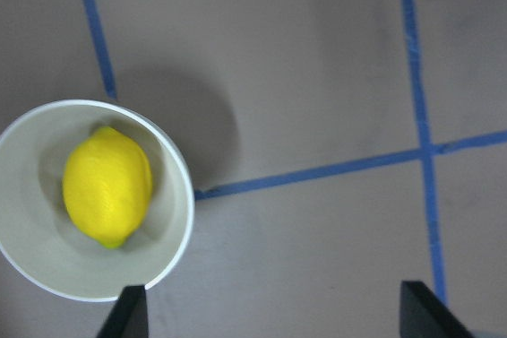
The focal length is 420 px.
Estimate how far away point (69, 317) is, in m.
0.392
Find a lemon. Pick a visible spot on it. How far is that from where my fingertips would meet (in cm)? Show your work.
Where the fingertips would meet: at (270, 292), depth ≈ 16.0 cm
Lemon: at (107, 180), depth ≈ 30.8 cm
Ahead = object depth - fingertip depth = 30.8 - 16.0 = 14.8 cm
Right of the fingertips ≈ -10.9 cm
Down from the fingertips ≈ -3.0 cm
Distance = sqrt(ahead^2 + right^2 + down^2) = sqrt(14.8^2 + (-10.9)^2 + (-3.0)^2) = 18.6 cm
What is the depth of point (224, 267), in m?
0.372
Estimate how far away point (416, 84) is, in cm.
33.0
